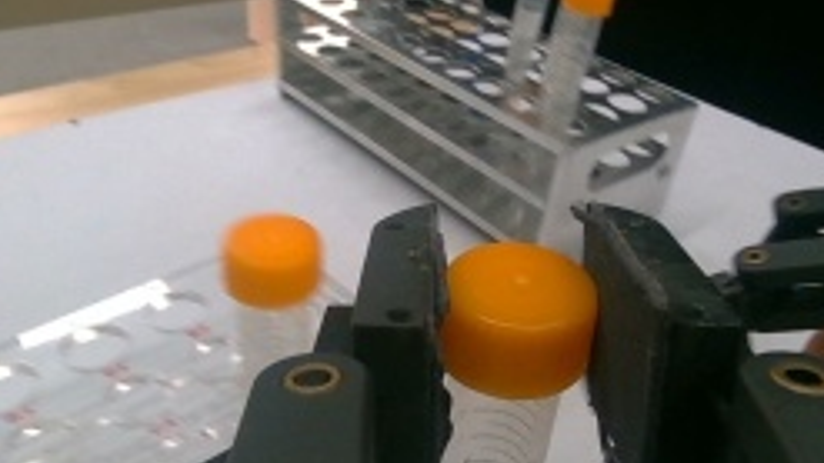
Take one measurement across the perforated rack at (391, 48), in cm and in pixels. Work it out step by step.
Physical size ≈ 25.2 cm
Edges: (281, 32), (661, 196)
Size in pixels = √((661 - 281)² + (196 - 32)²) = 414 px
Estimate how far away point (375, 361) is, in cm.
7.9
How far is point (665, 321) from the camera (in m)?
0.077
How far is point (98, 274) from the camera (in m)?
0.324
